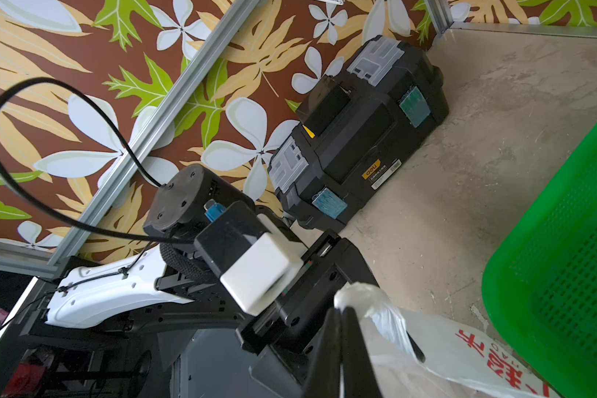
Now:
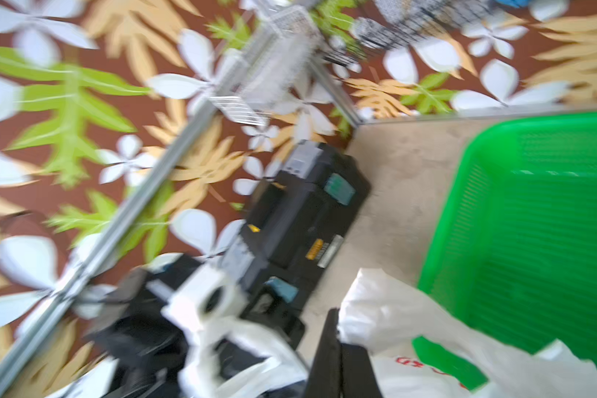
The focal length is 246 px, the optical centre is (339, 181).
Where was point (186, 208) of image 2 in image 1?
[240, 96]
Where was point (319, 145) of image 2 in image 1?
[400, 45]
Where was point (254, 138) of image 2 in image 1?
[319, 24]
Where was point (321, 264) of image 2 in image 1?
[374, 185]
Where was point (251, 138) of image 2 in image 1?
[316, 22]
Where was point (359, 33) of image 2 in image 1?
out of view
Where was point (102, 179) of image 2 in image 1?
[159, 45]
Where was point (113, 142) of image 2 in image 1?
out of view
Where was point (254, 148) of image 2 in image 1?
[318, 37]
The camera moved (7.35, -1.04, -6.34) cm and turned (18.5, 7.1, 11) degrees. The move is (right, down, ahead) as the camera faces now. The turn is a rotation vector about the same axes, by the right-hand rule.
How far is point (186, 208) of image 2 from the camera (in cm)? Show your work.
In image 1: (240, 96)
Lens distortion: small
Corrected for the turn = (240, 96) rotated by (-18.5, -7.1, -11) degrees = (201, 199)
Disparity in x = 201 − 186 = 15 px
Pixels from centre = 201 − 339 = -138 px
Depth = (focal length × move right − pixels from centre × move ahead) ÷ disparity = (246 × 7.35 − (-138) × (-6.34)) ÷ 15 = (1808.1 − 874.92) ÷ 15 = 933.18 ÷ 15 = 62.2 cm
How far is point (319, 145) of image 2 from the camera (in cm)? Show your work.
In image 1: (400, 45)
Lens distortion: small, but non-square pixels can throw off triangulation
Depth by eye ≈ 60.2 cm
